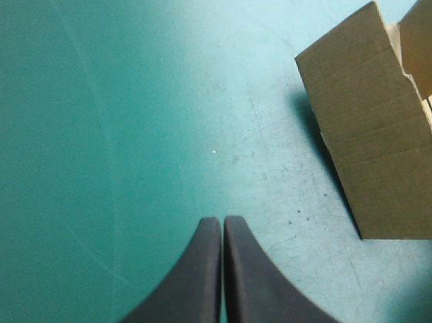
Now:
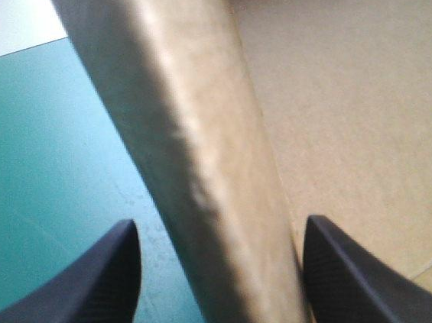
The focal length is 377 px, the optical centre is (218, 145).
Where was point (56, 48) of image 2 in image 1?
out of view
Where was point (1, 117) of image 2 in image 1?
out of view
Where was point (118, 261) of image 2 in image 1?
on the gripper
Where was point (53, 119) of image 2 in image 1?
out of view
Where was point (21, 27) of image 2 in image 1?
out of view
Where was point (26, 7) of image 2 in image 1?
out of view
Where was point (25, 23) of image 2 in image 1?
out of view
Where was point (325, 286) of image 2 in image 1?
on the gripper
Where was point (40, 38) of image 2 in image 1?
out of view
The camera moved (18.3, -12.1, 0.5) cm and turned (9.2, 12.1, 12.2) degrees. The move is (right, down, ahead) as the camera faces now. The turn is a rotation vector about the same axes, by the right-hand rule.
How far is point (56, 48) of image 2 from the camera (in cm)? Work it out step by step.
Same point in image 1: out of view, so can't triangulate
Estimated depth ≈ 49.8 cm
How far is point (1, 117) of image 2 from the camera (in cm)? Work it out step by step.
Same point in image 1: out of view, so can't triangulate
Estimated depth ≈ 44.5 cm
